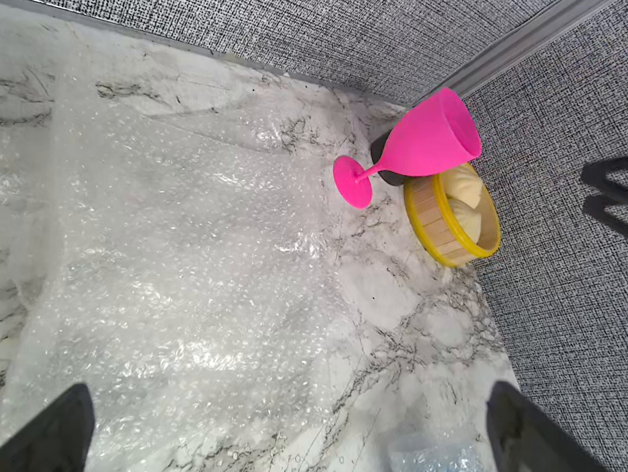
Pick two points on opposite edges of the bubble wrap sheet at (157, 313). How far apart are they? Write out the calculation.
Real span ~ 26.5 cm
Opposite edges: (43, 292), (326, 345)
Span in pixels = sqrt((326 - 43)**2 + (345 - 292)**2) = 288 px
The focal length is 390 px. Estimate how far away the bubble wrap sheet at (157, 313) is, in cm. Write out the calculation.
Distance from the camera = focal length * real span / span in pixels = 390 * 26.5 / 288 = 35.9 cm
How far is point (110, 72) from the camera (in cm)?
37.7
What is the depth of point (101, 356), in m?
0.28
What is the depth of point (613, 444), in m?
0.58
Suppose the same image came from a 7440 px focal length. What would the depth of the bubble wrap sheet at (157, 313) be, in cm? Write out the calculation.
Distance from the camera = focal length * real span / span in pixels = 7440 * 26.5 / 288 = 684.6 cm
